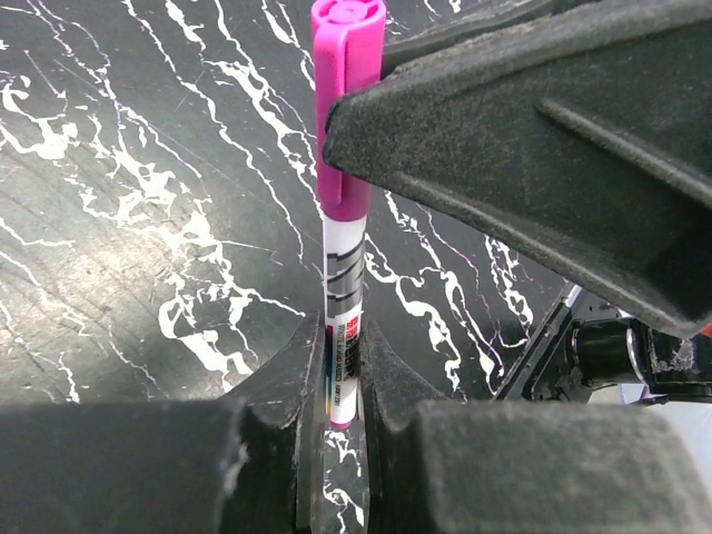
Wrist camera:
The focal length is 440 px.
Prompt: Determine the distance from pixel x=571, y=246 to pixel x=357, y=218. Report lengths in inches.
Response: 1.7 in

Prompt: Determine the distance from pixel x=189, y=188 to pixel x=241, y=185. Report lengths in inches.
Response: 1.3 in

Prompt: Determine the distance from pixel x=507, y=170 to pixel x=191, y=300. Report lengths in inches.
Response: 8.2 in

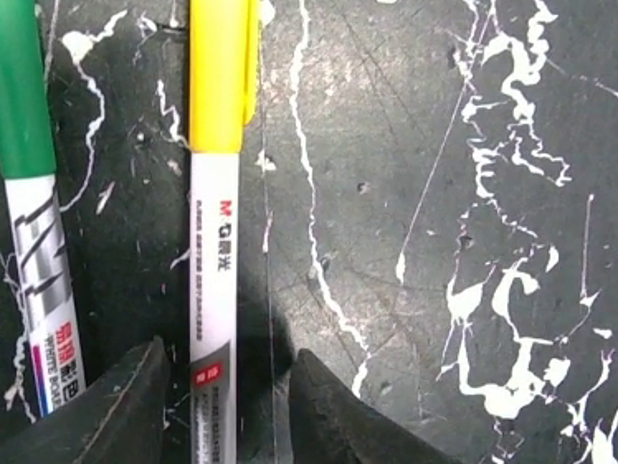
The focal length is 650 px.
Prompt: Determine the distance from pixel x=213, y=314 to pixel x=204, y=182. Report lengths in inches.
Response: 1.1 in

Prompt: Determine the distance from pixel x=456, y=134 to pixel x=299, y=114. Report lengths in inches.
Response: 1.5 in

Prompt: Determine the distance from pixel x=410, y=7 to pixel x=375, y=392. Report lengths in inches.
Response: 3.5 in

